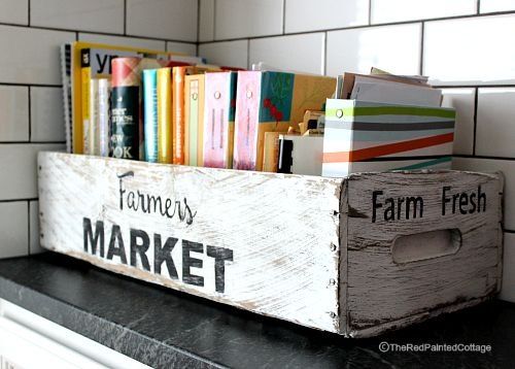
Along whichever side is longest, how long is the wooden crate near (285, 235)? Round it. 0.6 m
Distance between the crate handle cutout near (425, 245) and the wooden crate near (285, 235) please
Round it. 0.2 m
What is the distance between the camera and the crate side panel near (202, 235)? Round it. 1.6 m
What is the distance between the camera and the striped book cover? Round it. 1.5 m
